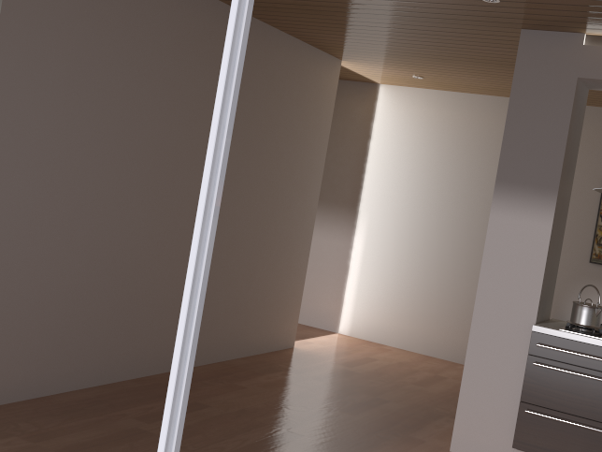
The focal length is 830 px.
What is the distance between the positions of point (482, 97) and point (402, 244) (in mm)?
1715

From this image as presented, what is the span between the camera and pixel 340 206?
895 cm

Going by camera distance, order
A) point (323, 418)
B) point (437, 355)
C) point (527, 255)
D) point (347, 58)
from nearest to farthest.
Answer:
point (527, 255) < point (323, 418) < point (347, 58) < point (437, 355)

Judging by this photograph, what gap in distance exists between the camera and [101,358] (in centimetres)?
552

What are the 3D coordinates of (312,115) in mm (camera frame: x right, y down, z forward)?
(106, -979, 7348)

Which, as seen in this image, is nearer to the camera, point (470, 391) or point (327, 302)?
point (470, 391)

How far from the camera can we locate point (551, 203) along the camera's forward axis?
496 cm

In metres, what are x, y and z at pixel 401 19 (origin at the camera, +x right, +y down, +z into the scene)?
(0.67, -1.37, 5.44)

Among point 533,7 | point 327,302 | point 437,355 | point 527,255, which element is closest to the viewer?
point 533,7

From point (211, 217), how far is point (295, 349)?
5.77 m

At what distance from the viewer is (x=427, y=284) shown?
8.43 metres

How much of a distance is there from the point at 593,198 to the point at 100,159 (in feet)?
15.4

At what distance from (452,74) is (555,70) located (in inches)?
93.1

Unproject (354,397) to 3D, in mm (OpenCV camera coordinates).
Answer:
(406, 1283, 6244)

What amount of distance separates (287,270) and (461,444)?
8.82 feet

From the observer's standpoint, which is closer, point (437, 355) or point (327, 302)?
point (437, 355)

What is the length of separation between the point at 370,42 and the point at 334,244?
2987mm

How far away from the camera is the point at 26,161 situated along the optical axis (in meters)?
4.71

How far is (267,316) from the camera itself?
7268mm

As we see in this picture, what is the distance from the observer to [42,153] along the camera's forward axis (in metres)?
4.80

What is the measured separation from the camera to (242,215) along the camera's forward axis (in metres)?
6.66

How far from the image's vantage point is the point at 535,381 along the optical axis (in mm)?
4899

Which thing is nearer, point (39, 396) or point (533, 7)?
point (533, 7)
